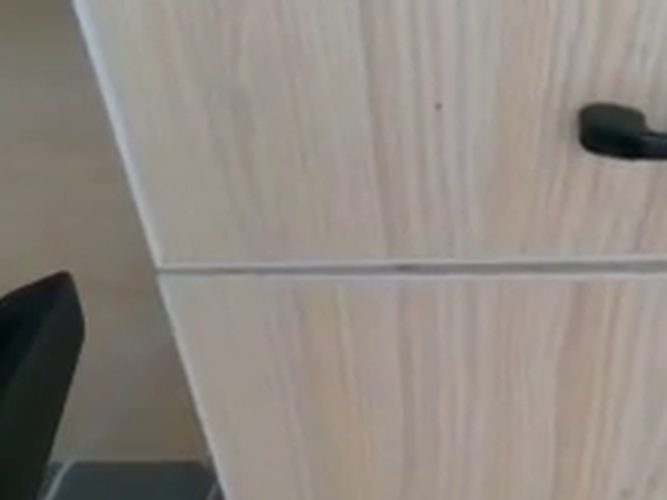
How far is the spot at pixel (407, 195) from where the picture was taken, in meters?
0.363 m.
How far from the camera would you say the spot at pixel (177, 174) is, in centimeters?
37.0 cm.
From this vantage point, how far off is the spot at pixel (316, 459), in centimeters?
47.6 cm.
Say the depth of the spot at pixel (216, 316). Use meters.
0.415 m.
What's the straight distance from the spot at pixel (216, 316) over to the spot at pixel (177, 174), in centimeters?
7.2 cm.
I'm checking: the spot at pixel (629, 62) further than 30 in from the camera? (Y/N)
N.
